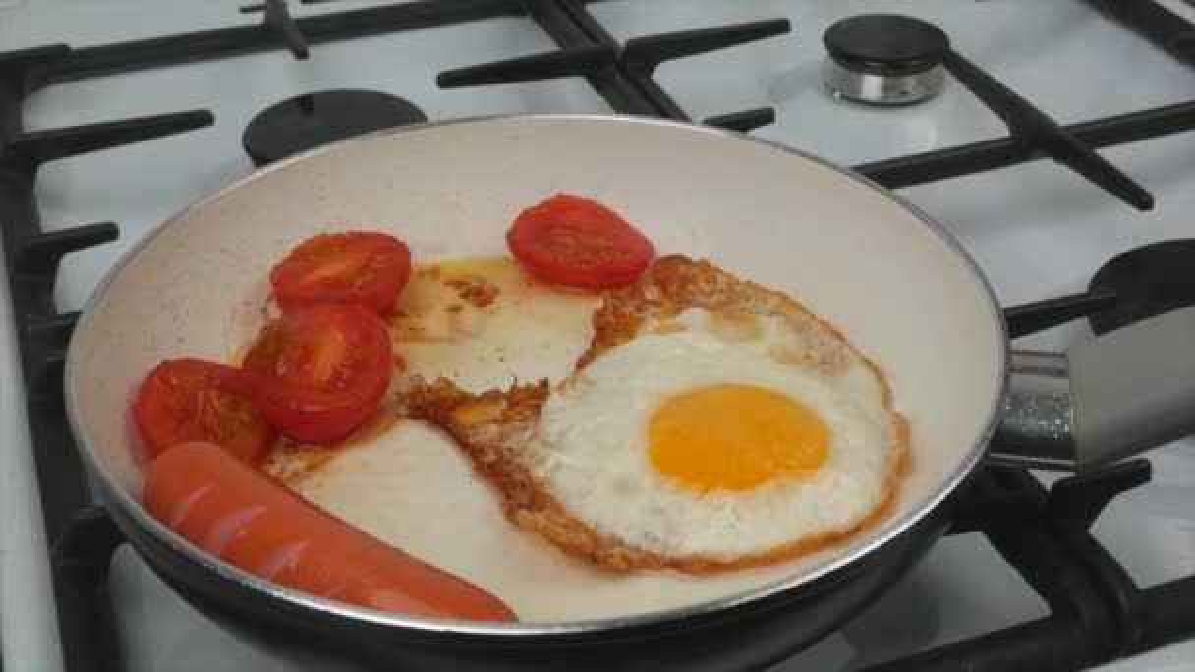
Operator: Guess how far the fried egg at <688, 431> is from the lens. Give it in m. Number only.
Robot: 0.591
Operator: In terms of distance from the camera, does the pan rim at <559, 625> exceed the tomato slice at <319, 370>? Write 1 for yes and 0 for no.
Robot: 0
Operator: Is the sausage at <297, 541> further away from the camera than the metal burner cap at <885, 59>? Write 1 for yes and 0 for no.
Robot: 0
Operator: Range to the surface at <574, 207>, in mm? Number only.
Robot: 684
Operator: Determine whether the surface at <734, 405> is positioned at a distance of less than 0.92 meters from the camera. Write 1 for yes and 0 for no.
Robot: 1
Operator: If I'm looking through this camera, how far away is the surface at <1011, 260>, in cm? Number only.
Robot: 69.9
